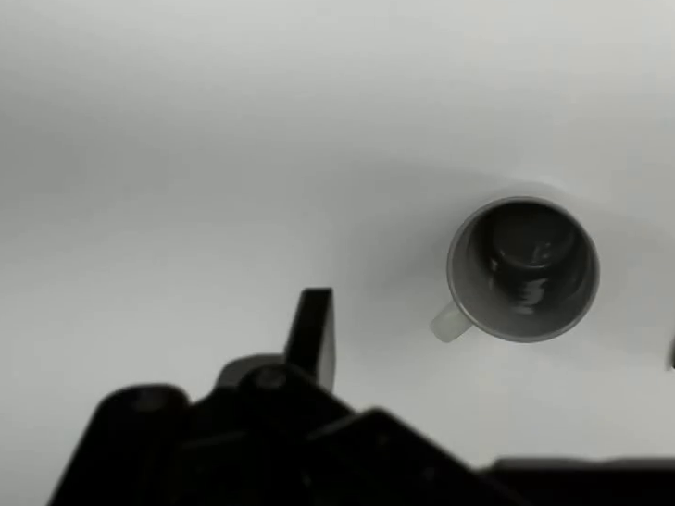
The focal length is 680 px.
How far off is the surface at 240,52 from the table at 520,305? 28.8 centimeters
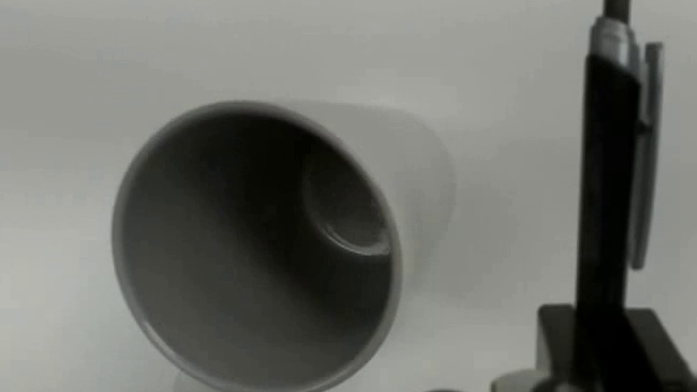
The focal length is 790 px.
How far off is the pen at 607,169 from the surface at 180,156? 13.1 centimeters
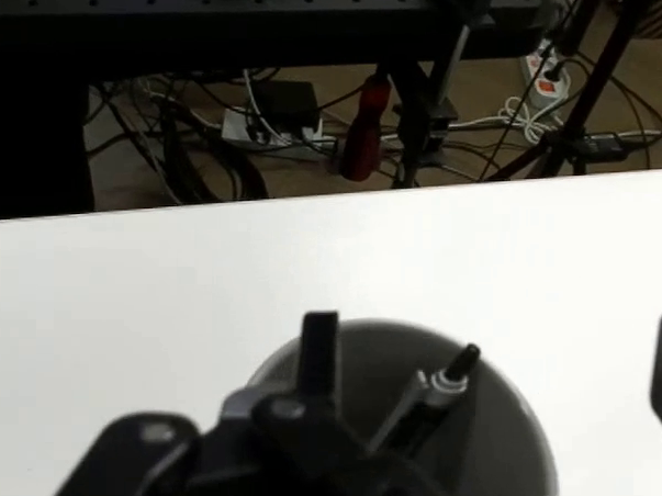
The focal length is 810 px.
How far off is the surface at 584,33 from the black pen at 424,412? 204.1 centimeters
